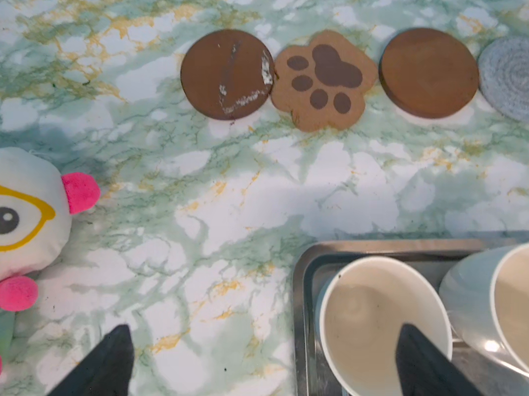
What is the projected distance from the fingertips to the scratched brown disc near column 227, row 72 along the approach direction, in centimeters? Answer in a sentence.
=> Along the gripper's pointing direction, the scratched brown disc near column 227, row 72 lies ahead of the fingertips by 33.2cm.
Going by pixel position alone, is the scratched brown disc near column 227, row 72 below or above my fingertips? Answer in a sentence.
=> In the image, the scratched brown disc near column 227, row 72 is above the fingertips.
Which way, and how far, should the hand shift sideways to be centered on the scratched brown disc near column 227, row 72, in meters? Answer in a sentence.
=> Relative to the jaws, the side-to-side position of the scratched brown disc near column 227, row 72 is 0.036m to the left.
